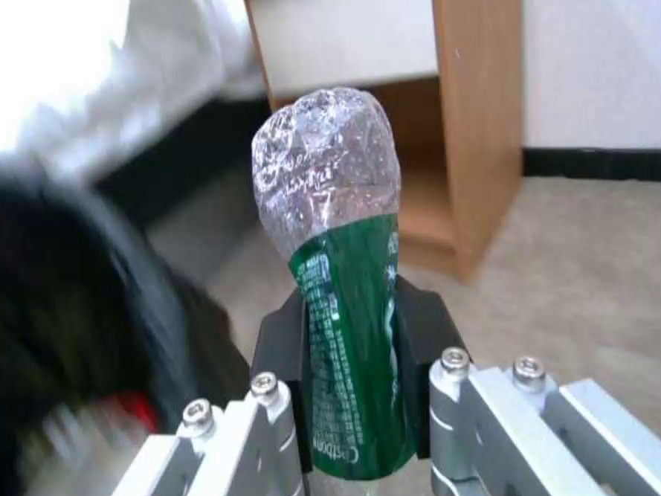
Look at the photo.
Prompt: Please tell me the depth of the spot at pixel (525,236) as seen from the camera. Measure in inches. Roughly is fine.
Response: 26 in

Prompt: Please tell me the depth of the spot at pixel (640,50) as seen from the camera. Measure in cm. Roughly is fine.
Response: 61 cm

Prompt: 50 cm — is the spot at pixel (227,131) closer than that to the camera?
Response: no

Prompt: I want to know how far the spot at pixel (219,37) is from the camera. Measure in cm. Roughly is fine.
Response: 63 cm

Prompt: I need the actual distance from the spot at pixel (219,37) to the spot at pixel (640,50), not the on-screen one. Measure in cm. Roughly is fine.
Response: 72 cm

